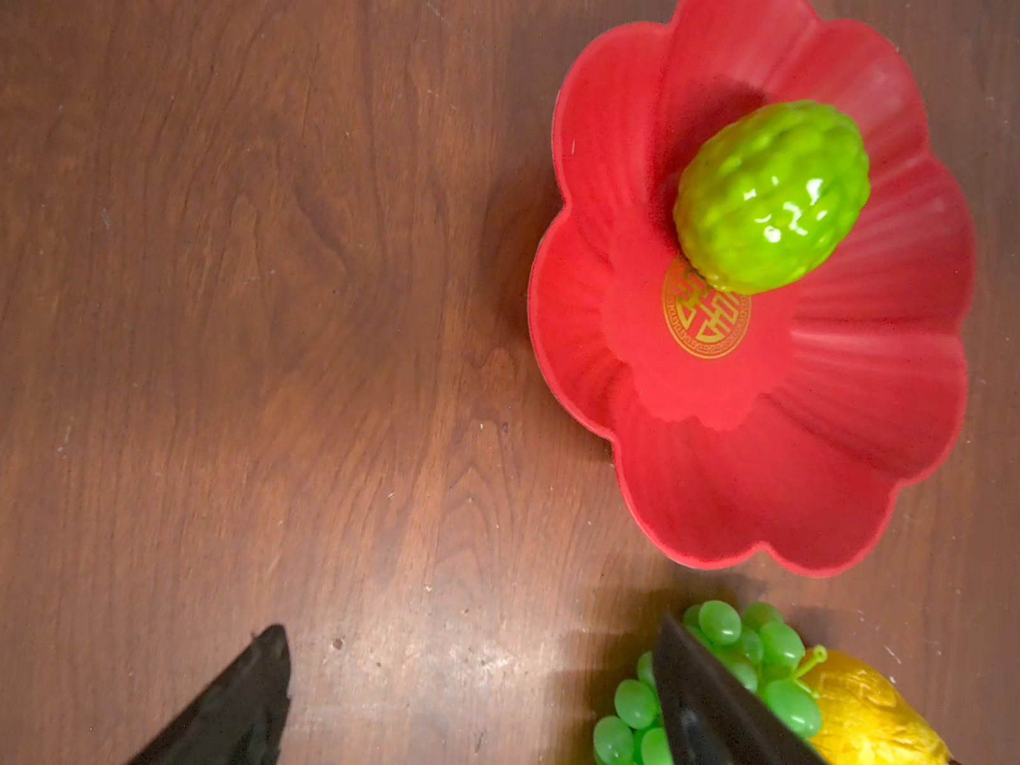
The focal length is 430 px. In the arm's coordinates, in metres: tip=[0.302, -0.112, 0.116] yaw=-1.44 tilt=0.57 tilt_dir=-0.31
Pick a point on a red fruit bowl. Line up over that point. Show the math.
Red fruit bowl: at (771, 407)
Spot straight below the gripper: (410, 522)
Error right in the picture ≈ 0.203 m
Error up in the picture ≈ 0.047 m
Picture right, in the arm's axes = (cos(yaw), sin(yaw)) = (cos(-1.44), sin(-1.44)) = (0.130, -0.991)
Picture up, in the arm's axes = (-sin(yaw), cos(yaw)) = (0.991, 0.130)
Move = error right × picture right + error up × picture up = 0.203 × (0.130, -0.991) + 0.047 × (0.991, 0.130) = (0.073, -0.195) m
New position = tip + move = (0.302, -0.112) + (0.073, -0.195) = (0.375, -0.307) m
Length of the move = √(0.073² + (-0.195)²) = 0.208 m
Lined up before moving (within 0.02 m)? 0.208 ≥ 0.02, so no
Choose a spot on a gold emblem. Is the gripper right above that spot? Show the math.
Gold emblem: at (707, 317)
Spot straight below the gripper: (410, 522)
Error right in the picture ≈ 0.161 m
Error up in the picture ≈ 0.094 m
Picture right, in the arm's axes = (cos(yaw), sin(yaw)) = (cos(-1.44), sin(-1.44)) = (0.130, -0.991)
Picture up, in the arm's axes = (-sin(yaw), cos(yaw)) = (0.991, 0.130)
Move = error right × picture right + error up × picture up = 0.161 × (0.130, -0.991) + 0.094 × (0.991, 0.130) = (0.114, -0.147) m
New position = tip + move = (0.302, -0.112) + (0.114, -0.147) = (0.416, -0.259) m
Length of the move = √(0.114² + (-0.147)²) = 0.186 m
Lined up (within 0.02 m)? 0.186 ≥ 0.02, so no
